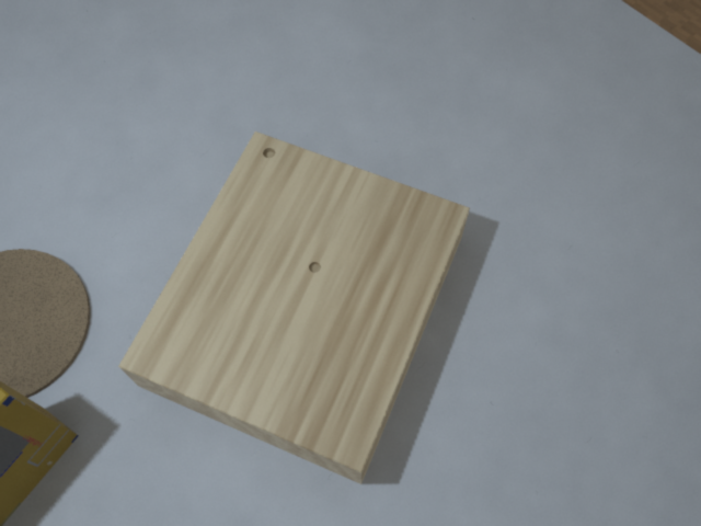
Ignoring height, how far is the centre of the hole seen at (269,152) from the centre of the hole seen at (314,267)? approx. 79 millimetres
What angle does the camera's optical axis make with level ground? approx. 65°
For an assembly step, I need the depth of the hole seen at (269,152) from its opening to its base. approx. 4 millimetres
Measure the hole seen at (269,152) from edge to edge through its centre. approx. 7 millimetres
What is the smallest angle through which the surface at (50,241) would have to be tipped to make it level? approx. 0°
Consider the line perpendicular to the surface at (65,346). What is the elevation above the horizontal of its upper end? approx. 90°
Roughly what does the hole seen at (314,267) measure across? approx. 7 millimetres
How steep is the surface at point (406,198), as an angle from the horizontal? approx. 0°
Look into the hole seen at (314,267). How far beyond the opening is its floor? approx. 3 millimetres
